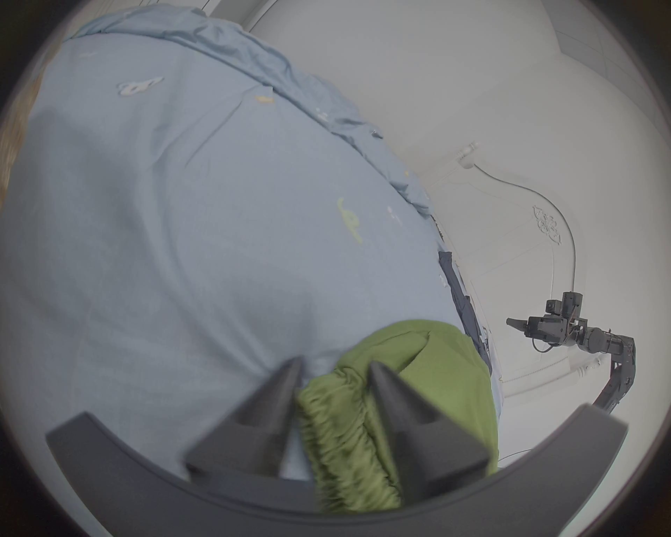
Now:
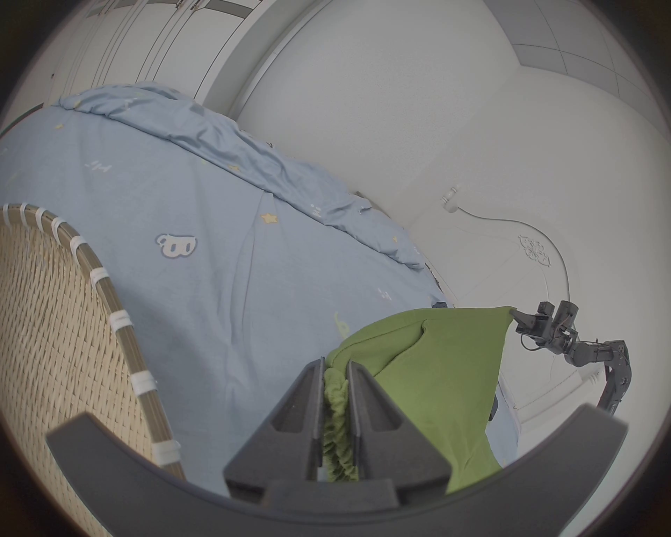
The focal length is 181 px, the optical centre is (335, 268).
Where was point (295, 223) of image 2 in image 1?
[295, 114]
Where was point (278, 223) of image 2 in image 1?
[274, 105]
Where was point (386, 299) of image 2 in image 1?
[397, 221]
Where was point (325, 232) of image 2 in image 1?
[330, 136]
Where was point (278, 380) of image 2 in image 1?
[221, 246]
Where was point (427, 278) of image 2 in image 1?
[433, 227]
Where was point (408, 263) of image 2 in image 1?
[417, 204]
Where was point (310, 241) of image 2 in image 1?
[311, 132]
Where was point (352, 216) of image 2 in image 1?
[363, 134]
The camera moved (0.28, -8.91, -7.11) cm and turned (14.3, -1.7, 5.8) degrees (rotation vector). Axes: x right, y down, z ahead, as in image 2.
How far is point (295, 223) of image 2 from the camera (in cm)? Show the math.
Match in image 1: (295, 114)
Lens distortion: too large to triangulate
Depth ≈ 37.8 cm
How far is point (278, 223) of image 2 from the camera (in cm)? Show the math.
Match in image 1: (274, 105)
Lens distortion: too large to triangulate
Depth ≈ 33.2 cm
